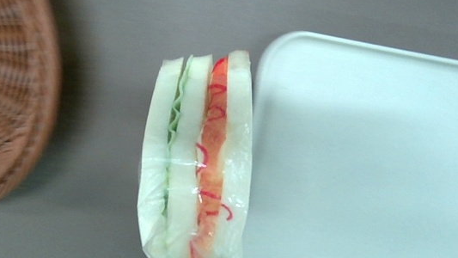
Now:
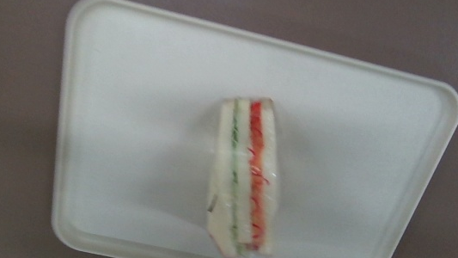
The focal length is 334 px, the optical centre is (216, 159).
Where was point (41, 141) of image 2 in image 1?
hidden
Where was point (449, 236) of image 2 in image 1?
out of view
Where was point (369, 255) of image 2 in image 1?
out of view
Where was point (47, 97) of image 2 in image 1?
hidden
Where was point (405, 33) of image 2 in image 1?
out of view
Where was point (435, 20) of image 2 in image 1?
out of view
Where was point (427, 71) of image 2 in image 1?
out of view
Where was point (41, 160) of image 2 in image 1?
hidden
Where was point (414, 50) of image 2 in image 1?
out of view
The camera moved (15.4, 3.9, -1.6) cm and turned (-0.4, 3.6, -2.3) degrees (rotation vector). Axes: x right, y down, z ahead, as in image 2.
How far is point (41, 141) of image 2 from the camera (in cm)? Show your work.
In image 1: hidden, so can't triangulate
Depth by eye: about 34.1 cm
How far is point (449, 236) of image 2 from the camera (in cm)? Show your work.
In image 1: out of view, so can't triangulate
Depth by eye: about 37.5 cm
